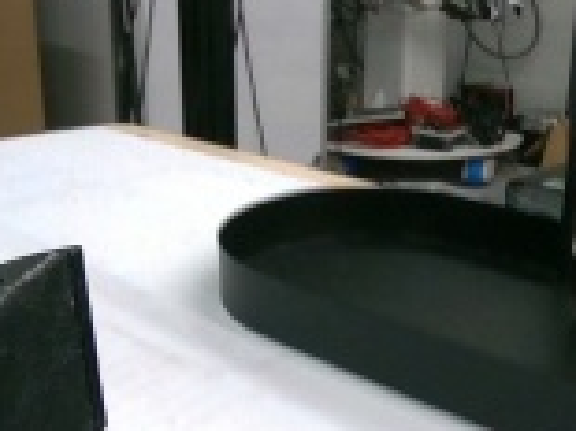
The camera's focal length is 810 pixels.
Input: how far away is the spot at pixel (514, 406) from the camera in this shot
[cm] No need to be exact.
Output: around 26 centimetres
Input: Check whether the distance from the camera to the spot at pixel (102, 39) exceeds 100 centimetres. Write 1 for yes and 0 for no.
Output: 1
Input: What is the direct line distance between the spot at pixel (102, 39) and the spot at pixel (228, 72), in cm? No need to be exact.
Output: around 96 centimetres
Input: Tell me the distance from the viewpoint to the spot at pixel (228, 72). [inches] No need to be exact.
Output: around 59 inches
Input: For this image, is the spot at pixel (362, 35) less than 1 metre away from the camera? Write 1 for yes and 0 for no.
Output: 0
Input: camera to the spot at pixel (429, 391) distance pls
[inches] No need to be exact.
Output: around 11 inches
